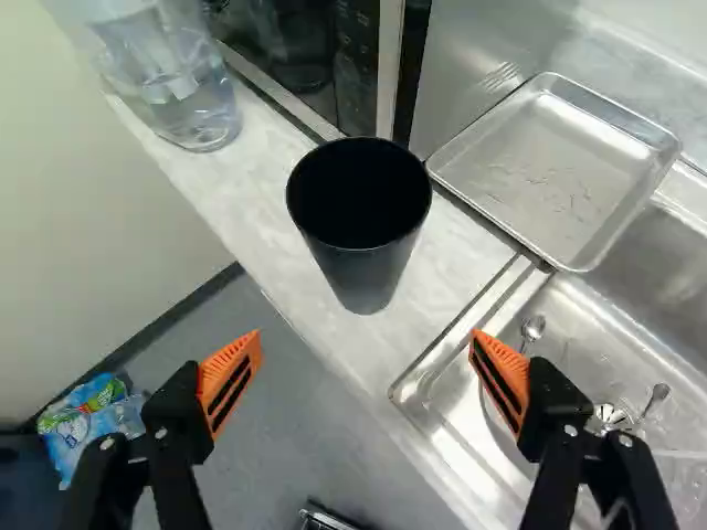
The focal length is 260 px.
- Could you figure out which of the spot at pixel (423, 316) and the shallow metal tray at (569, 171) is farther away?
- the shallow metal tray at (569, 171)
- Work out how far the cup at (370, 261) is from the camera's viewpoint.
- 15.7 cm
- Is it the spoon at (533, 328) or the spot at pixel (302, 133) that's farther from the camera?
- the spoon at (533, 328)
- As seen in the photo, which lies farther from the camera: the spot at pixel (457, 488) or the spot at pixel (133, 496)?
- the spot at pixel (457, 488)
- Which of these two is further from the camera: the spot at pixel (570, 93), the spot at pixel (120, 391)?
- the spot at pixel (120, 391)
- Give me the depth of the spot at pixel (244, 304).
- 111.8 cm
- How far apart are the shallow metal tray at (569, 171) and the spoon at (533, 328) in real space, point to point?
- 27.0 cm
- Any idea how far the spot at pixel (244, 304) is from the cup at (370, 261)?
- 109.6 cm
